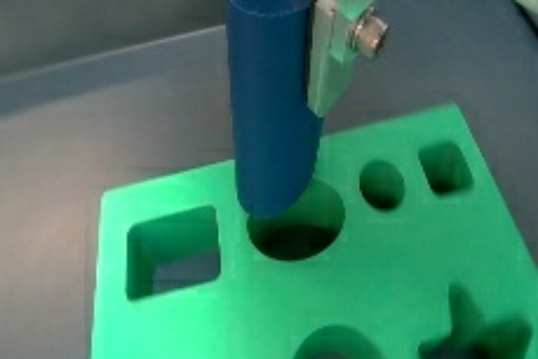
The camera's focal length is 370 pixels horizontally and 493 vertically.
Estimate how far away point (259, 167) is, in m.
0.16
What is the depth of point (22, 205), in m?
0.28
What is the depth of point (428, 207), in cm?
20.8
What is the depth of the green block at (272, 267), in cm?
19.8
